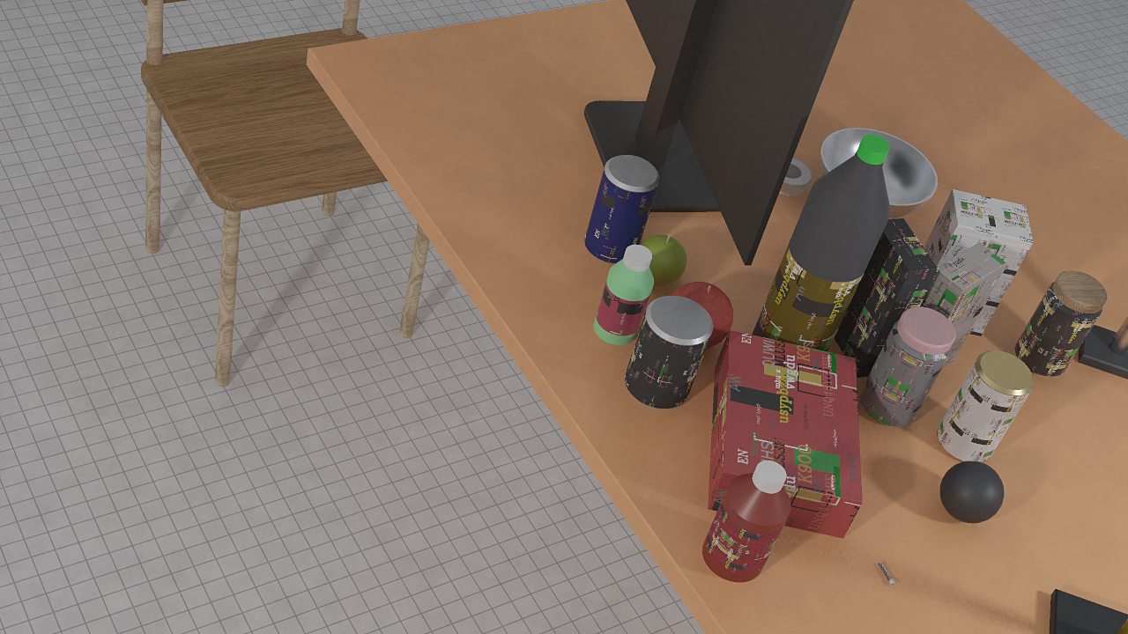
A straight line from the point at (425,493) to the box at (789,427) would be 4.0 feet long.
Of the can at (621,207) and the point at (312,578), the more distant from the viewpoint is the point at (312,578).
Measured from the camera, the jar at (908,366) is 5.3 feet away.
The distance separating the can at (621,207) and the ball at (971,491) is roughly 1.7 feet.
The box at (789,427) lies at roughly 5.1 feet from the camera.
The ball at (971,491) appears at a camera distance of 5.1 feet.
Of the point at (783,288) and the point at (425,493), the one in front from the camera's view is the point at (783,288).
